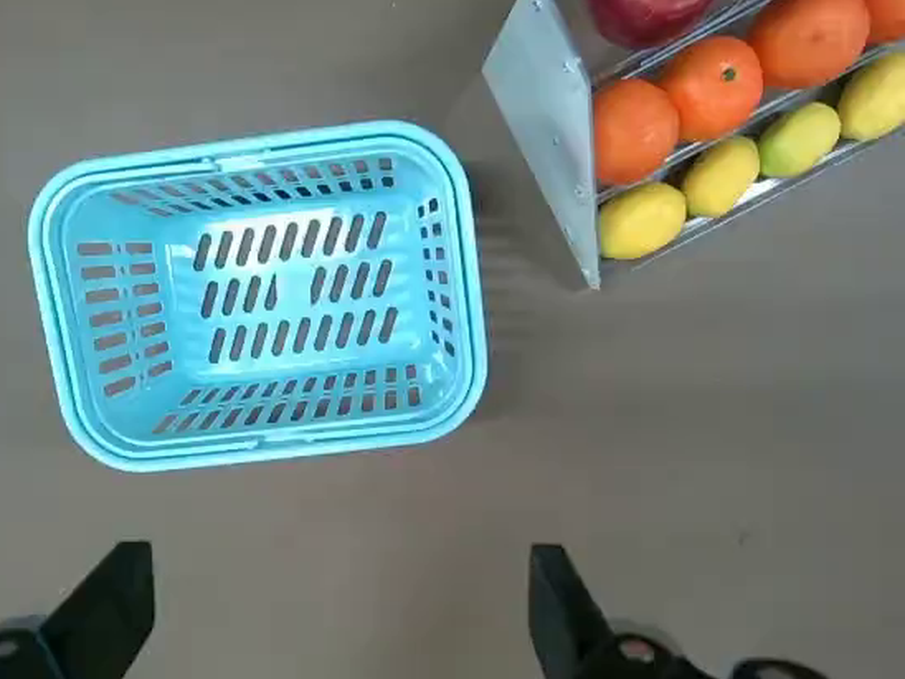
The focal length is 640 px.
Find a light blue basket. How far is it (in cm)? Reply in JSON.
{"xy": [253, 299], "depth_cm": 64.3}
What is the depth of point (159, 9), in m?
0.607
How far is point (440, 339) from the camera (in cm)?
56.9
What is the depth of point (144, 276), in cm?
59.5
